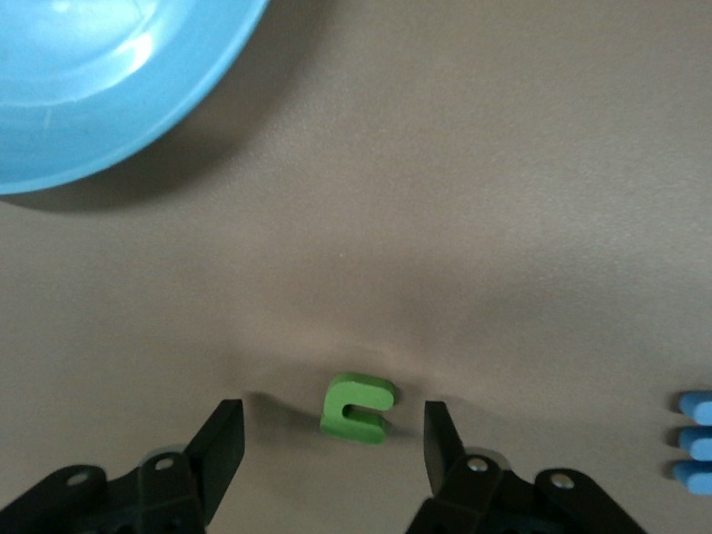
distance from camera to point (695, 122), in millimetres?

About 140 millimetres.

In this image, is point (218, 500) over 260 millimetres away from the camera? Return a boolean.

false

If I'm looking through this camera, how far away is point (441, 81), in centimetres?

That's 14.1 centimetres.

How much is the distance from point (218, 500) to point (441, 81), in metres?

It comes to 0.150 metres.

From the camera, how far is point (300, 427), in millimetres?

It's 165 millimetres away.

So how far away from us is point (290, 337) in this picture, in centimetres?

15.9 centimetres, roughly.

